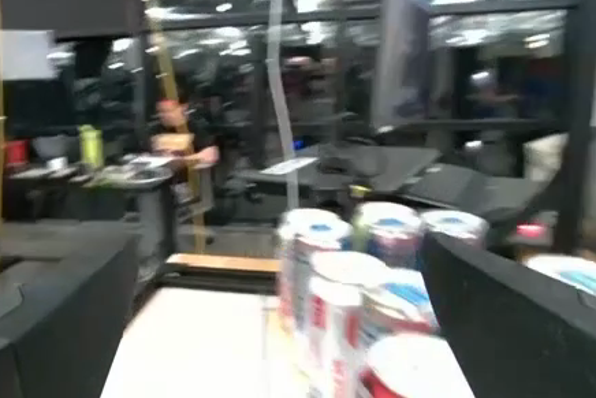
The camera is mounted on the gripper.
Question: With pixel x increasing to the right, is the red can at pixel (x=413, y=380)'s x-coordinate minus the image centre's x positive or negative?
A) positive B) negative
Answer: A

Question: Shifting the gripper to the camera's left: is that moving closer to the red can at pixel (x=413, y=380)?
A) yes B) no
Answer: B

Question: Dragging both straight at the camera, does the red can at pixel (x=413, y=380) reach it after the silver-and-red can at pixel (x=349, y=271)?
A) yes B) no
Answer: B

